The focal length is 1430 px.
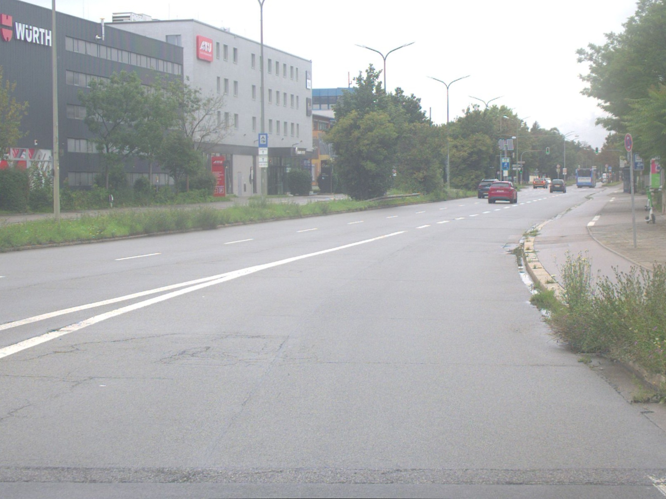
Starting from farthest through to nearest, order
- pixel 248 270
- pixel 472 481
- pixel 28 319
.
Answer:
pixel 248 270
pixel 28 319
pixel 472 481

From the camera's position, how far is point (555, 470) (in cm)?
824

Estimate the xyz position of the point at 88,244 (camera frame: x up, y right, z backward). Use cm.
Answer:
(12, -627, -3646)

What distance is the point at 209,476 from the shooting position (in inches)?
310

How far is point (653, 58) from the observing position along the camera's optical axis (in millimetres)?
70480

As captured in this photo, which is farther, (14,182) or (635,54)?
(14,182)

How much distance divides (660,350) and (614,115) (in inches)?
2656

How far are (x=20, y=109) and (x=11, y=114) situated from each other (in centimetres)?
137

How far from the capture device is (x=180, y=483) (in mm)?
7769

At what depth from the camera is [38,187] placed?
7647 cm

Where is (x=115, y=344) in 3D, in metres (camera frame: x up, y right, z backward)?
(-0.98, -2.23, -14.65)

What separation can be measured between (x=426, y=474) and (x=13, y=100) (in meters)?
70.7

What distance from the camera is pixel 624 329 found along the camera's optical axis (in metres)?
13.7

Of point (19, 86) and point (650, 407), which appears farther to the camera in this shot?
point (19, 86)

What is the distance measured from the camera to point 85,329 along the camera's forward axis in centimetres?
1603

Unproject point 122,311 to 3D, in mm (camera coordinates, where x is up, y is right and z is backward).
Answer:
(-793, -2708, -18335)

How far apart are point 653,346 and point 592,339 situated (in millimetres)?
2000

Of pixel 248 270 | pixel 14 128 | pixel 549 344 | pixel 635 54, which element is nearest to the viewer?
pixel 549 344

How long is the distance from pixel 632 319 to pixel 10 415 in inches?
239

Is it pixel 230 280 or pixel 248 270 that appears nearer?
pixel 230 280

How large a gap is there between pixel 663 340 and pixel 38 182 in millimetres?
66735

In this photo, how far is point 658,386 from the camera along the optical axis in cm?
1138

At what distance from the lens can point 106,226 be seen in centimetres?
4021
